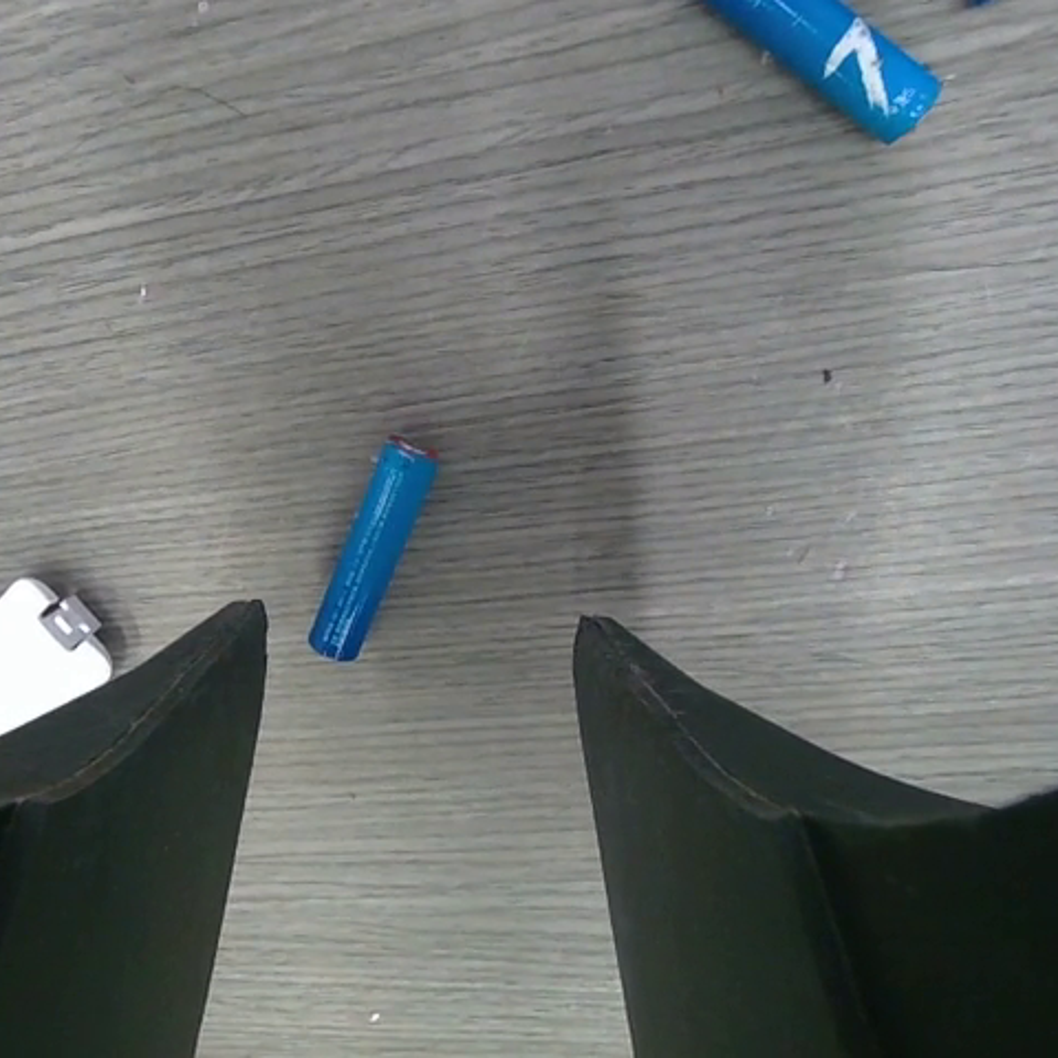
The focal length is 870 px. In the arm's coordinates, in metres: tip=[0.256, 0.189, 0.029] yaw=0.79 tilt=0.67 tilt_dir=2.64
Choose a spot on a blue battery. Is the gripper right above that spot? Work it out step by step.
Blue battery: at (402, 474)
Where the gripper would land: (435, 606)
Offset right in the image ≈ -0.004 m
Offset up in the image ≈ 0.027 m
Image right, in the arm's axes = (cos(yaw), sin(yaw)) = (cos(0.79), sin(0.79)) = (0.704, 0.710)
Image up, in the arm's axes = (-sin(yaw), cos(yaw)) = (-0.710, 0.704)
Move = offset right × image right + offset up × image up = -0.004 × (0.704, 0.710) + 0.027 × (-0.710, 0.704) = (-0.022, 0.016) m
New position = tip + move = (0.256, 0.189) + (-0.022, 0.016) = (0.234, 0.205) m
Length of the move = √((-0.022)² + 0.016²) = 0.027 m
Lined up (within 0.02 m)? 0.027 ≥ 0.02, so no
